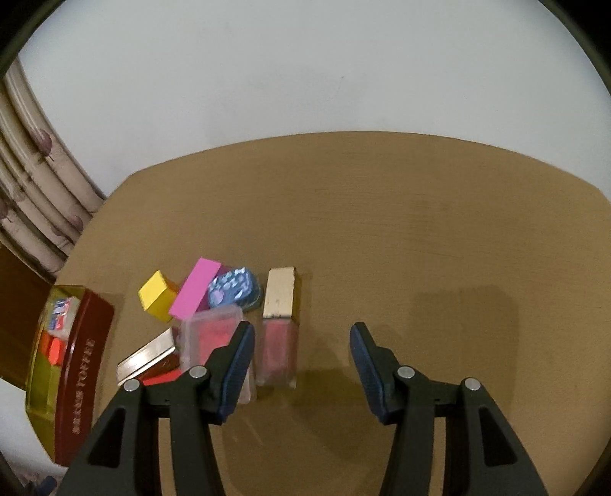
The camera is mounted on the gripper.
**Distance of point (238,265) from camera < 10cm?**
No

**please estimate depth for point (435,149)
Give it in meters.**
0.234m

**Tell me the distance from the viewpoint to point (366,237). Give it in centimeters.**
18.5cm

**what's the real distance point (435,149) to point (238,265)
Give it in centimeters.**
26.5cm

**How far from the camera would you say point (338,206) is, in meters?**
0.212m

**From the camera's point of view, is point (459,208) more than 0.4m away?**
No

